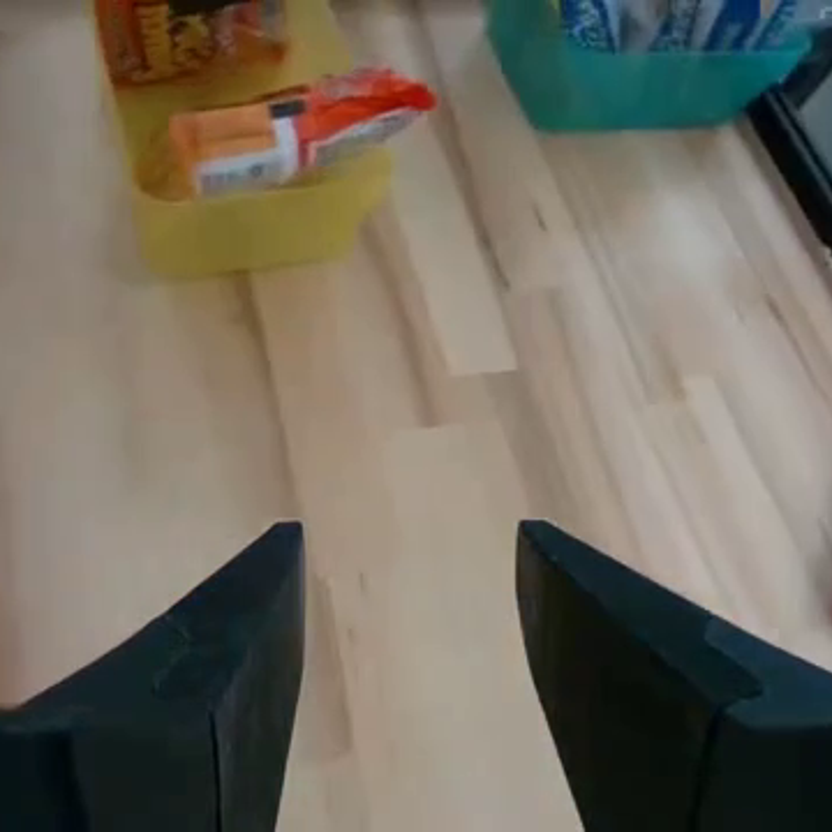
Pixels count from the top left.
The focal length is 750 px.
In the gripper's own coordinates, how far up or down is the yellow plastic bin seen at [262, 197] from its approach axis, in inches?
up: 1.2 inches
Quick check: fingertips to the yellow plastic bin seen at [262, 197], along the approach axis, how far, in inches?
about 10.2 inches
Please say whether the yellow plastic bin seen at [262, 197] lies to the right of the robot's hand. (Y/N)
N
